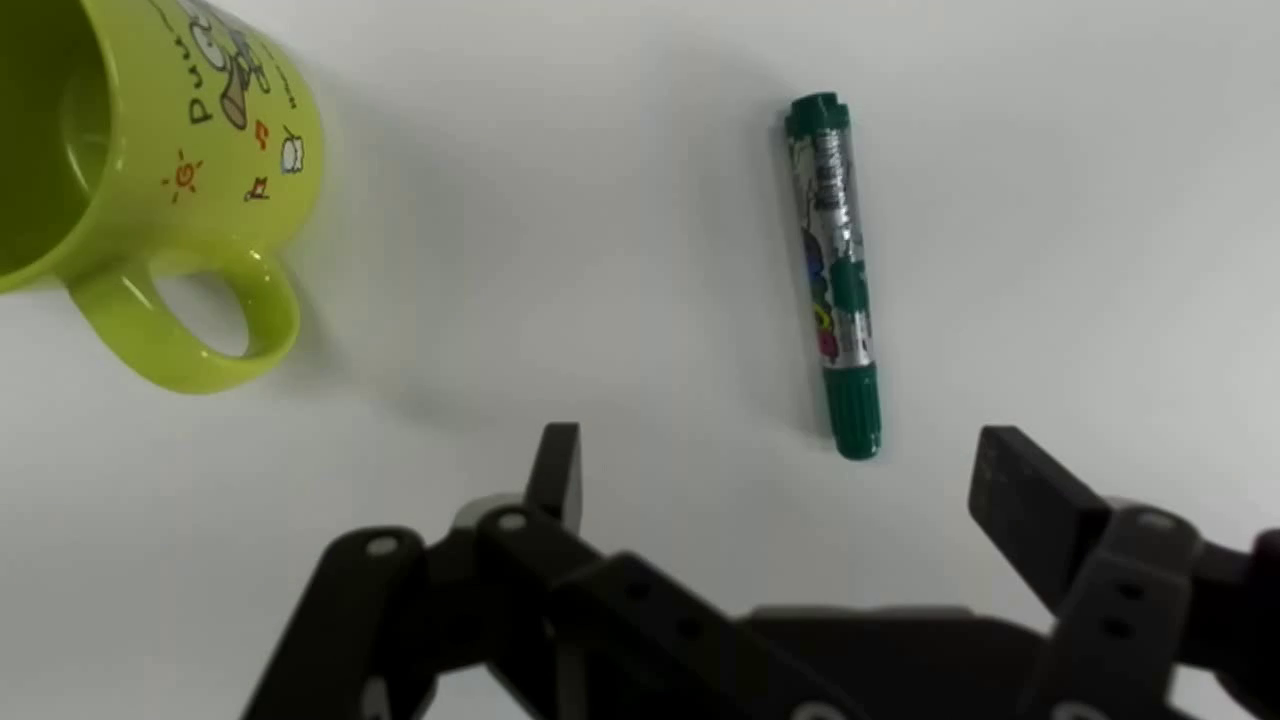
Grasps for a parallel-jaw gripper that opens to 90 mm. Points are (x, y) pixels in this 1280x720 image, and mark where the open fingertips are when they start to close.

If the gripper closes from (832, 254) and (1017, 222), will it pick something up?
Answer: No

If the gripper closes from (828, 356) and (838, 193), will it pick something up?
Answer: No

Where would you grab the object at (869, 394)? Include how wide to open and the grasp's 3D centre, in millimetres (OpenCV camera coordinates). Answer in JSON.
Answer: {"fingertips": [[773, 295], [895, 275]], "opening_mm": 41, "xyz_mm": [64, -26, 245]}

